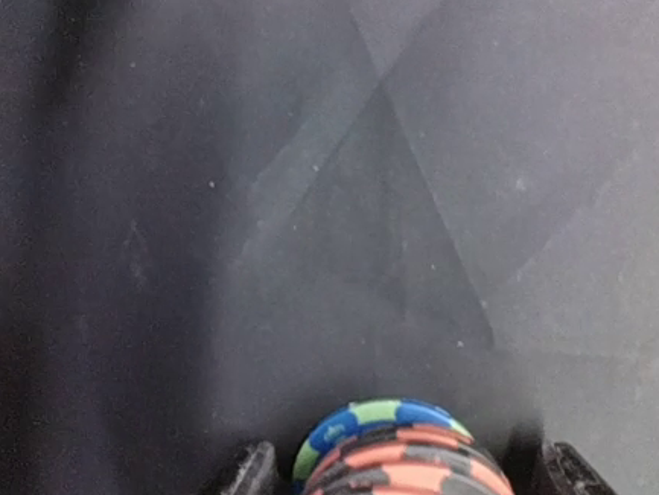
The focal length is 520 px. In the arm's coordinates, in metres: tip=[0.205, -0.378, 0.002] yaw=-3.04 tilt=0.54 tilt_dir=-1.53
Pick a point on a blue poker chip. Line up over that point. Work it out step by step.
Blue poker chip: at (359, 418)
Where the gripper would land: (406, 468)
Error right in the picture: about -0.009 m
Error up in the picture: about 0.012 m
Picture right, in the arm's axes = (cos(yaw), sin(yaw)) = (cos(-3.04), sin(-3.04)) = (-0.995, -0.101)
Picture up, in the arm's axes = (-sin(yaw), cos(yaw)) = (0.101, -0.995)
Move = error right * picture right + error up * picture up = -0.009 * (-0.995, -0.101) + 0.012 * (0.101, -0.995) = (0.010, -0.011) m
New position = tip + move = (0.205, -0.378) + (0.010, -0.011) = (0.215, -0.389) m
Length of the move = sqrt(0.010^2 + (-0.011)^2) = 0.015 m
Lined up already (within 0.02 m)? 0.015 < 0.02, so yes
